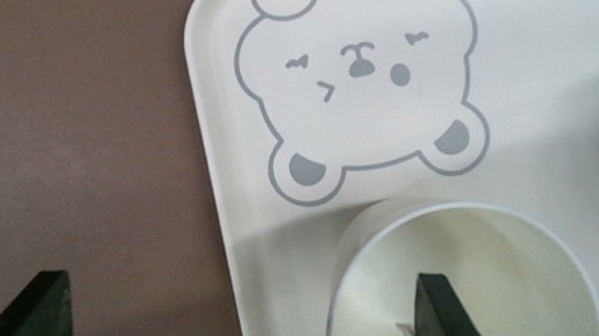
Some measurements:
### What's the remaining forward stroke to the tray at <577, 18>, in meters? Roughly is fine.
0.09 meters

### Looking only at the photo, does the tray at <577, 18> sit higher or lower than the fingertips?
higher

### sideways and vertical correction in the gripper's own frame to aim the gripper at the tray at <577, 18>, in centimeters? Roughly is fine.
14 centimeters to the right; 8 centimeters up

